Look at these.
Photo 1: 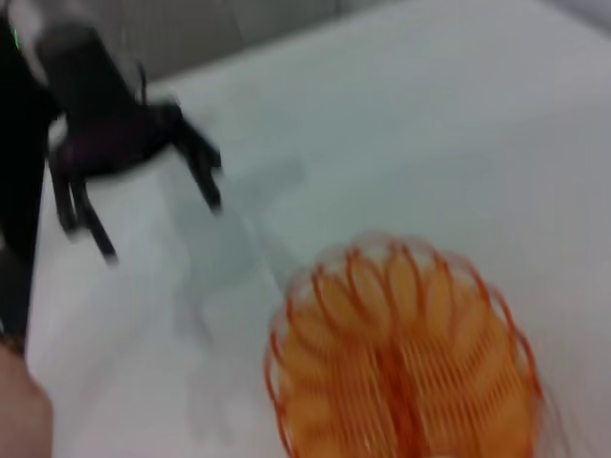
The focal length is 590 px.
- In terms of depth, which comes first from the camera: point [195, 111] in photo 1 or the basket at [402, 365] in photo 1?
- Going with the basket at [402, 365] in photo 1.
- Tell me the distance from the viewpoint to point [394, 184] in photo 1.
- 51.7 cm from the camera.
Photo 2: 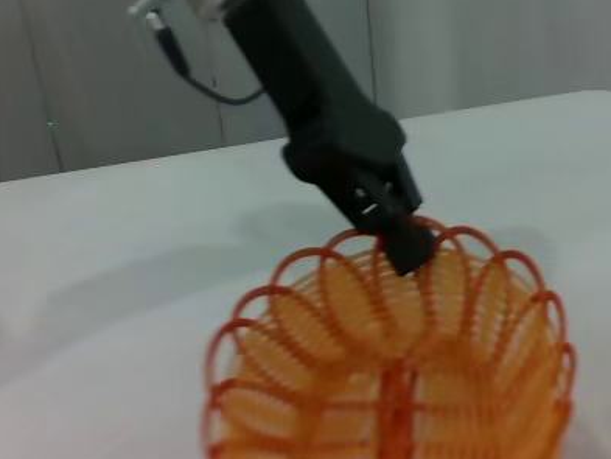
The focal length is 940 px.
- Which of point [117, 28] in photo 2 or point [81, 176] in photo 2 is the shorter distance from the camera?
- Point [81, 176] in photo 2 is in front.
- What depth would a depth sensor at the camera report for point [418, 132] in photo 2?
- The depth is 77.4 cm.
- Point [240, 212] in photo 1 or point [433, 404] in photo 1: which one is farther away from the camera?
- The farther one is point [240, 212] in photo 1.
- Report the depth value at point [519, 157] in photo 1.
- Estimated at 50.9 cm.
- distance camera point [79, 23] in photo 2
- 150.4 cm or so.
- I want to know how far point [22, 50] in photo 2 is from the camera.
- Approximately 150.7 cm.
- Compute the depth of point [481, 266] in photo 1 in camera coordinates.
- About 42.9 cm from the camera.
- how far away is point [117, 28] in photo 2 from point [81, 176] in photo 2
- Straight line: 83.3 cm.
